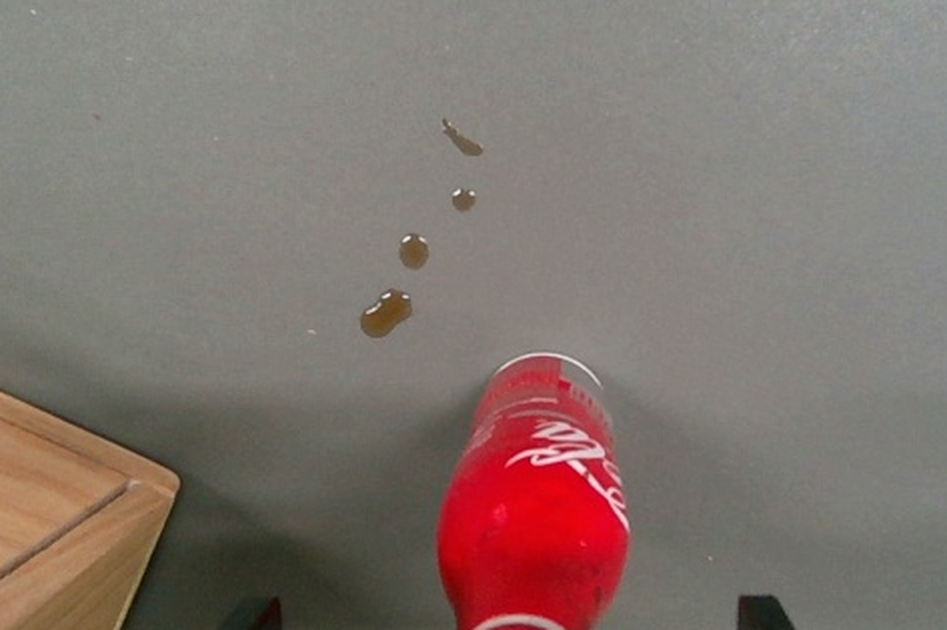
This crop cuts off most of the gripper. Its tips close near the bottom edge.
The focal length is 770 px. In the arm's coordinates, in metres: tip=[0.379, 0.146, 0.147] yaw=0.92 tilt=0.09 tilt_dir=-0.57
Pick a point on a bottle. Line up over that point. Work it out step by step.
Bottle: pixel (537, 549)
Where the gripper would land: (501, 611)
Gap right in the image ~ 0.007 m
Gap up in the image ~ 0.001 m
Image right, in the arm's axes = (cos(yaw), sin(yaw)) = (cos(0.92), sin(0.92)) = (0.606, 0.796)
Image up, in the arm's axes = (-sin(yaw), cos(yaw)) = (-0.796, 0.606)
Move = gap right * image right + gap up * image up = 0.007 * (0.606, 0.796) + 0.001 * (-0.796, 0.606) = (0.003, 0.006) m
New position = tip + move = (0.379, 0.146) + (0.003, 0.006) = (0.382, 0.152) m
Distance to move = sqrt(0.003**2 + 0.006**2) = 0.007 m
Lined up before the move (within 0.02 m)? 0.007 < 0.02, so yes
